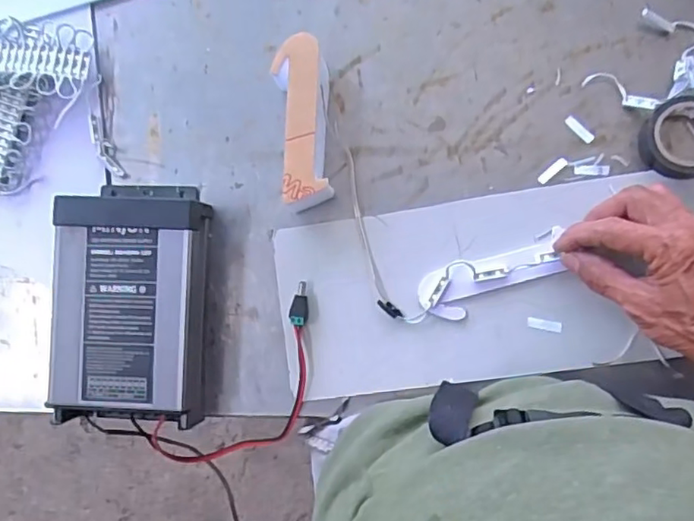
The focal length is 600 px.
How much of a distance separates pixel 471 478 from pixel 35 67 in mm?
466

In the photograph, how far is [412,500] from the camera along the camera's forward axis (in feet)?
0.956

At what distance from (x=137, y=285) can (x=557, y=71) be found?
36.4 cm

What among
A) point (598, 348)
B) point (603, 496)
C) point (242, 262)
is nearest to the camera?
point (603, 496)

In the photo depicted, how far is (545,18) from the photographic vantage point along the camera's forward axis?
46.7 cm

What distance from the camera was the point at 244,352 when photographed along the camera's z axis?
19.20 inches

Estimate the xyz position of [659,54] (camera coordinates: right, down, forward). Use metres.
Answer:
(0.237, -0.156, 0.453)

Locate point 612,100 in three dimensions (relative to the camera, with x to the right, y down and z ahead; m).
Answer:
(0.203, -0.122, 0.456)

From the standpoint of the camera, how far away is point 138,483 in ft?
4.223

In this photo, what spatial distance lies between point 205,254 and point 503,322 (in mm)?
244

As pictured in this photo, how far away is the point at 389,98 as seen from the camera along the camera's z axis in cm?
48.3

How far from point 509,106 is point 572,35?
7.2 centimetres

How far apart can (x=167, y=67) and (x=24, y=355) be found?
27.5cm

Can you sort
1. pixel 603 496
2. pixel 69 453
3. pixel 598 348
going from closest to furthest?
pixel 603 496
pixel 598 348
pixel 69 453

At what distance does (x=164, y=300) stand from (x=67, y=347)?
0.276ft

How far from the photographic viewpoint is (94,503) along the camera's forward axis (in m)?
1.305

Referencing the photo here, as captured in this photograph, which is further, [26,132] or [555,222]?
[26,132]

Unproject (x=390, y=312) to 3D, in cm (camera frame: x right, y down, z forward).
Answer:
(3.4, 4.1, 46.6)

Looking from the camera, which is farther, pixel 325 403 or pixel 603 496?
pixel 325 403

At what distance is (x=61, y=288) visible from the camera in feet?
1.507

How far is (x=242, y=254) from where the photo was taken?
49.5 centimetres

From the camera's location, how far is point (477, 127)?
0.471 m

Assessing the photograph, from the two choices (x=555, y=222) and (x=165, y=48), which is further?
(x=165, y=48)
